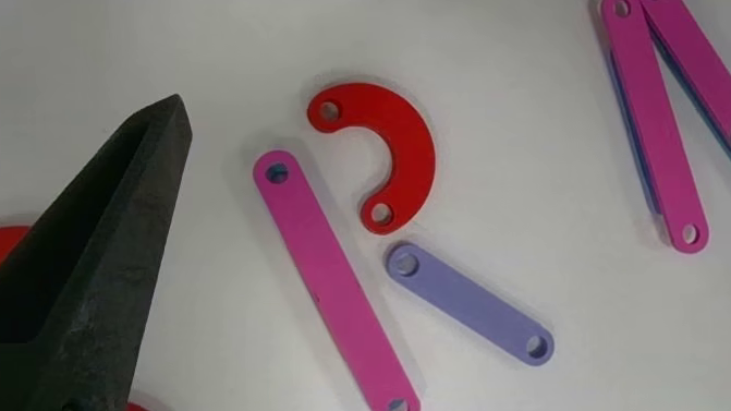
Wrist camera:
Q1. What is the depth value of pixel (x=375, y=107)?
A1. 30.8 centimeters

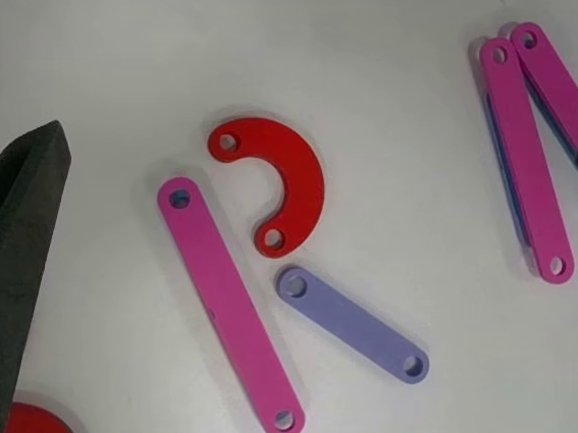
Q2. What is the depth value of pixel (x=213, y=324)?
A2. 30.7 centimeters

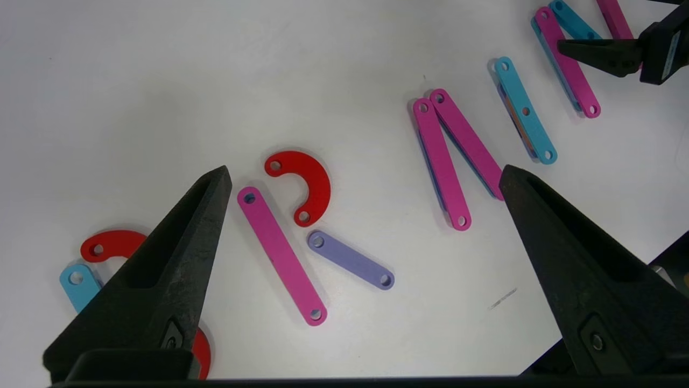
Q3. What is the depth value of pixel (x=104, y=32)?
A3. 28.1 centimeters

